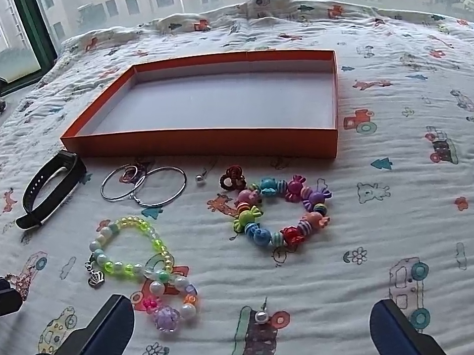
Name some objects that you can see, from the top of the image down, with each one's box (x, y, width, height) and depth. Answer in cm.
- orange shallow box: [61, 50, 277, 109]; 32.8 cm
- black fitness band: [16, 150, 70, 79]; 24.4 cm
- colorful candy bead bracelet: [233, 175, 99, 74]; 22.8 cm
- colorful candy bead bracelet: [89, 216, 109, 117]; 17.0 cm
- green beaded bracelet: [89, 216, 100, 74]; 19.8 cm
- small purple beaded ring: [131, 284, 68, 49]; 17.1 cm

